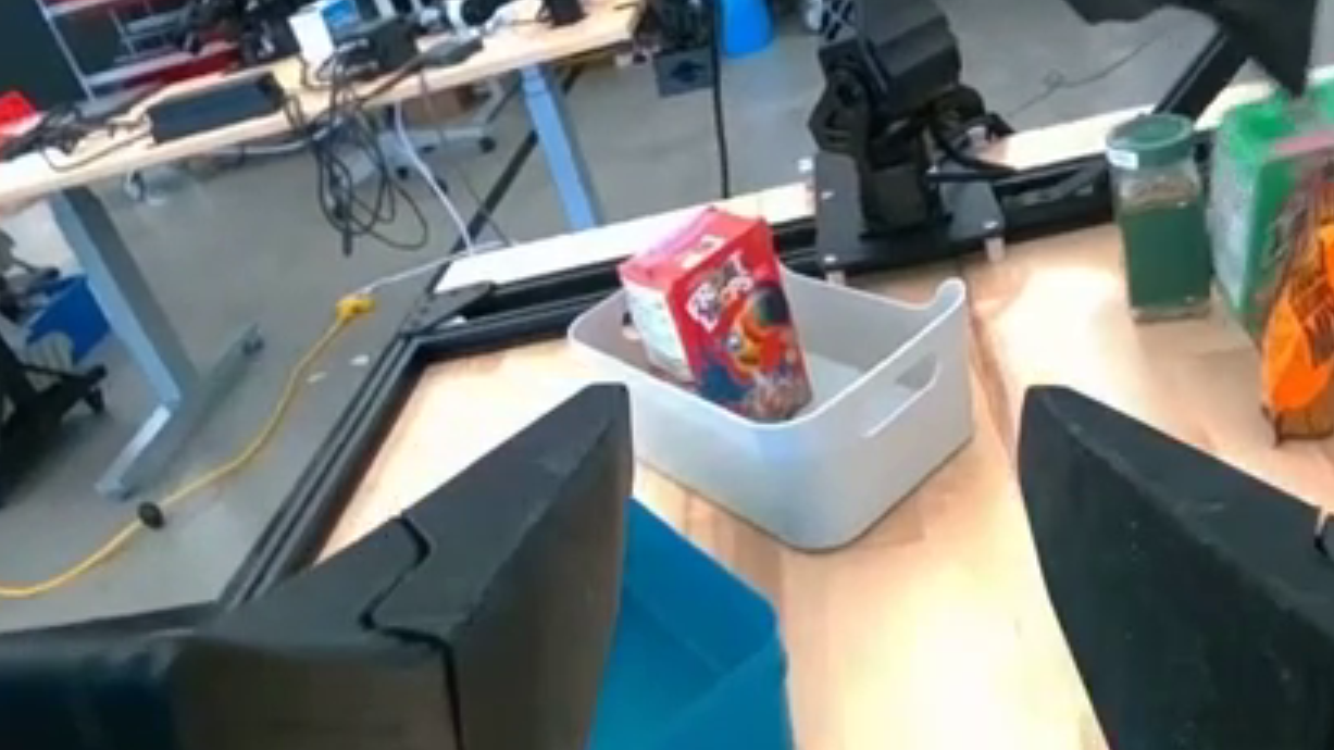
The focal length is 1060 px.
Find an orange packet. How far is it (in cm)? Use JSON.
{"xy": [1303, 330], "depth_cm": 45.3}
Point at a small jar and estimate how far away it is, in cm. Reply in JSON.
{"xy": [1159, 187], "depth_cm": 55.2}
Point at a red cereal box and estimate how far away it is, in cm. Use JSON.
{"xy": [709, 311], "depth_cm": 53.3}
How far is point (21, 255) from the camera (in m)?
3.497
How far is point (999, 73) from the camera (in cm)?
341.6
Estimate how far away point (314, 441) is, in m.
2.493
